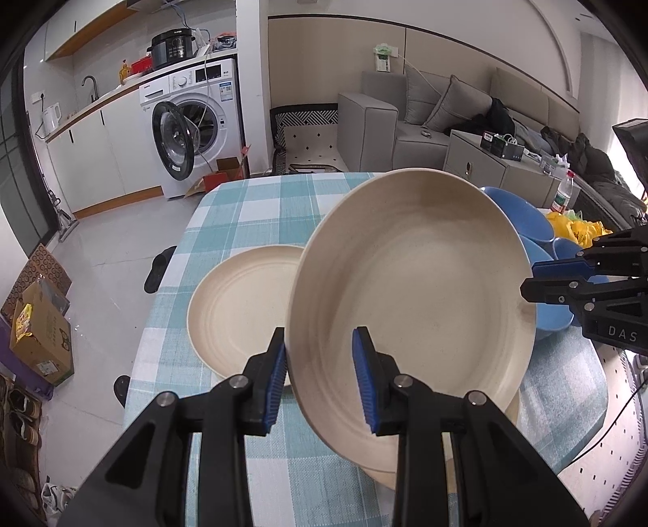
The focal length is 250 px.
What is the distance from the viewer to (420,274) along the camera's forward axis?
161mm

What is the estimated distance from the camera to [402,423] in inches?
2.51

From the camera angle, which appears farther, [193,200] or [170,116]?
[193,200]

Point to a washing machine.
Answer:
(194, 121)

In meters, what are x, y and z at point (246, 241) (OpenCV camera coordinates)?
(-0.124, -0.045, 0.390)

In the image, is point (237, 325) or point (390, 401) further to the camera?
point (237, 325)

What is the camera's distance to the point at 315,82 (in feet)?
4.882

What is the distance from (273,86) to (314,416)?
6.664 ft

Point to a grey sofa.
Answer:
[400,109]

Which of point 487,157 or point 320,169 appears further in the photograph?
point 320,169

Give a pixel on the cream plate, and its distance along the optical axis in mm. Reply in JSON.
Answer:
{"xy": [409, 292], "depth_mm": 158}

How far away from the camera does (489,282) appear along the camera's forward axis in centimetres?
16.5

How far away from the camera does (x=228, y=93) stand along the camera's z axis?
3.417ft

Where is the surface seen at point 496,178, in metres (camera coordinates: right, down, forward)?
(0.673, -0.353, 0.742)

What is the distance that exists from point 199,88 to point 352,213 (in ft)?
4.735

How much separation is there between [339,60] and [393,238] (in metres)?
1.945

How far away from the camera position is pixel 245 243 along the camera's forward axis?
0.386 metres

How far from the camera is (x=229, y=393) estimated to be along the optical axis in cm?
7.1

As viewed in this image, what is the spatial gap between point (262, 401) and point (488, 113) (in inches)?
77.44

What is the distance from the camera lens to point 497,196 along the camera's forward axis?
0.384 meters
